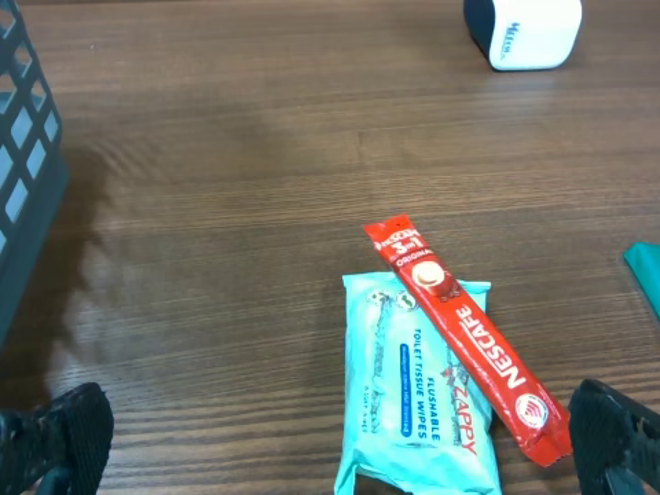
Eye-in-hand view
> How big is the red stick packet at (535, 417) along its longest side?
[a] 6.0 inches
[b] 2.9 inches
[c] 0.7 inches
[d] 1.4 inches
a
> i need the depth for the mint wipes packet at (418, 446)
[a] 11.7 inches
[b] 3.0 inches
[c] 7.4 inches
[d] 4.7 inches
c
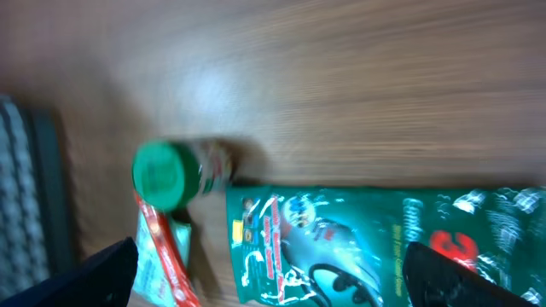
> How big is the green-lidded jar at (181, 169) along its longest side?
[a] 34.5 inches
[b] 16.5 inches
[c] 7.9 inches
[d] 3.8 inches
d
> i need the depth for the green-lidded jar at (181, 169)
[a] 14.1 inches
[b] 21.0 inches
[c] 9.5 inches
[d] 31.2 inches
c
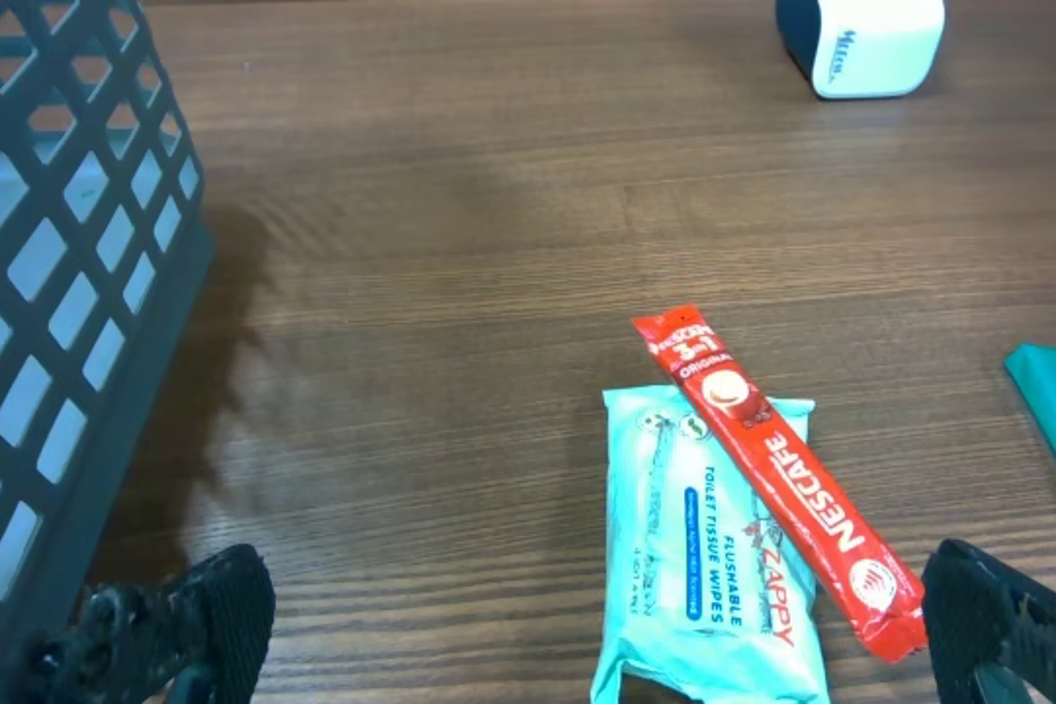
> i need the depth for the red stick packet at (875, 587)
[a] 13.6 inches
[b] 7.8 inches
b
